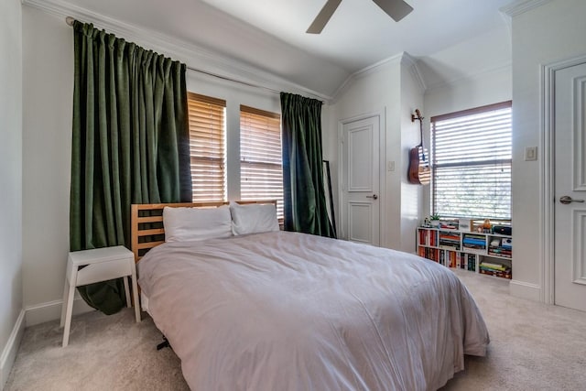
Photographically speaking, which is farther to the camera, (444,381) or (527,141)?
(527,141)

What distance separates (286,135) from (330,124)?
104 cm

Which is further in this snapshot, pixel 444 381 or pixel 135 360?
pixel 135 360

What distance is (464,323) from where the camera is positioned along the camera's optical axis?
1.42 metres

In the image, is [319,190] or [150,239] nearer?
[150,239]

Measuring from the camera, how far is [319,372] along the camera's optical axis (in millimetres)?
730

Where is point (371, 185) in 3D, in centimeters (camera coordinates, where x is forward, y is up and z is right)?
(366, 14, 112)

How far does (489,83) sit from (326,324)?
3.72 meters

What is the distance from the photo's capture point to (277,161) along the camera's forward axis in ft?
11.5

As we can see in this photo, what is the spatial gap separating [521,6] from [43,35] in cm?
408

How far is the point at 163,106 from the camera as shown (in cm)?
246

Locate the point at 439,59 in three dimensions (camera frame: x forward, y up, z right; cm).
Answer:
(329, 174, 188)

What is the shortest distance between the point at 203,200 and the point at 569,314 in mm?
3410

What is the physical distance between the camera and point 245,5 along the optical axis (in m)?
2.35

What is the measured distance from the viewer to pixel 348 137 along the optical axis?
3928mm

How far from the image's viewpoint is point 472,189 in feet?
10.9

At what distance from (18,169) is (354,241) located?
3646 mm

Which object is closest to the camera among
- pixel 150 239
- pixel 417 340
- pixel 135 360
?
pixel 417 340

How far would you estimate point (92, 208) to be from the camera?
6.73ft

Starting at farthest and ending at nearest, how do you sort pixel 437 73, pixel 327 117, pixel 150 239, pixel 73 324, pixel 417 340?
pixel 327 117 → pixel 437 73 → pixel 150 239 → pixel 73 324 → pixel 417 340

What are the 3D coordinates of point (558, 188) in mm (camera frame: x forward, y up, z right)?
(2234, 64, 2325)

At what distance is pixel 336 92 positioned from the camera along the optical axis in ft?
13.1

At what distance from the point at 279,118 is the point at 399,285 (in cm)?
283
